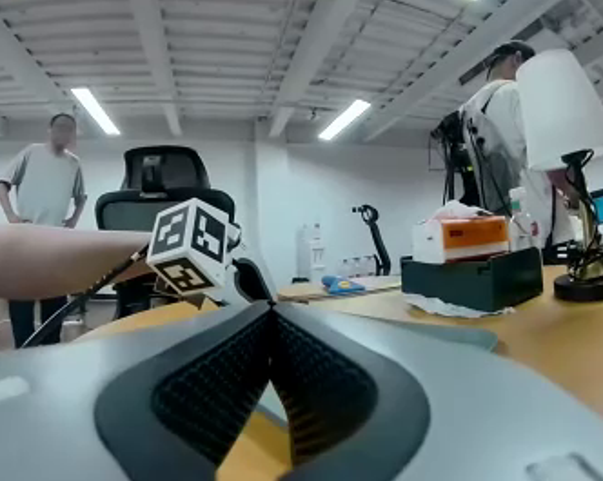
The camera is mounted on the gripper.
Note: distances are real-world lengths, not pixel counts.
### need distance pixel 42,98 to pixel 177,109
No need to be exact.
1.9 meters

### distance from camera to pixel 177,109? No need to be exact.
3.3 meters

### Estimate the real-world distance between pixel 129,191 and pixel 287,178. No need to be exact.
3.5 meters

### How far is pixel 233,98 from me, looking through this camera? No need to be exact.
3.5 meters

